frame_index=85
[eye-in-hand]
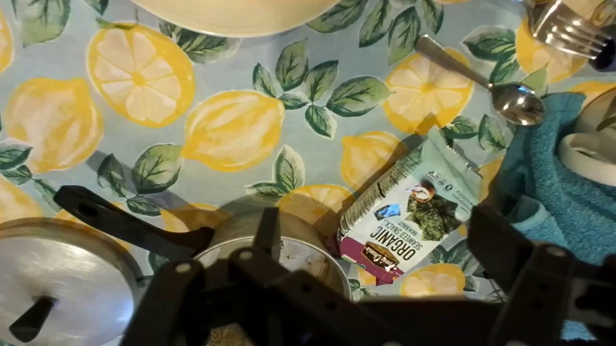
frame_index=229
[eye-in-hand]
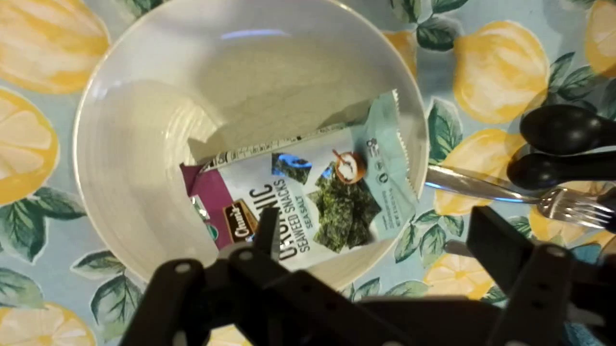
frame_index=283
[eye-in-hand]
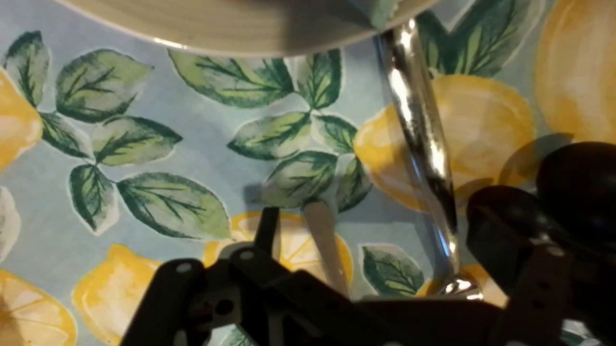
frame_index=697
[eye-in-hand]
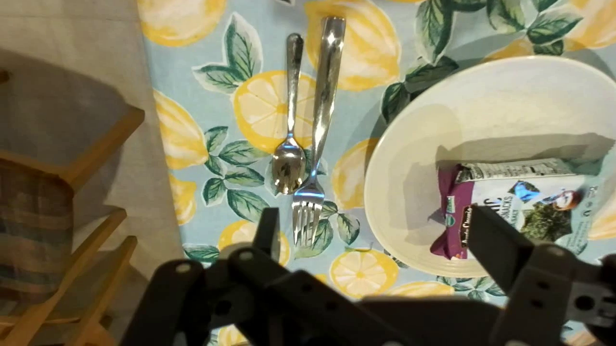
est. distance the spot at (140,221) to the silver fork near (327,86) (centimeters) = 126
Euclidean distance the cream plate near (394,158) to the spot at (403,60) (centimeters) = 8
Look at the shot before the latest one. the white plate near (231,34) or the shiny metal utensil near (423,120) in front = white plate
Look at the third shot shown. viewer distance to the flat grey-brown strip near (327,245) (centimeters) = 18
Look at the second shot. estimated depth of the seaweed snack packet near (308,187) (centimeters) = 21
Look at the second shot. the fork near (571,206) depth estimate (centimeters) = 32
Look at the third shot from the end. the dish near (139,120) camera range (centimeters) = 20
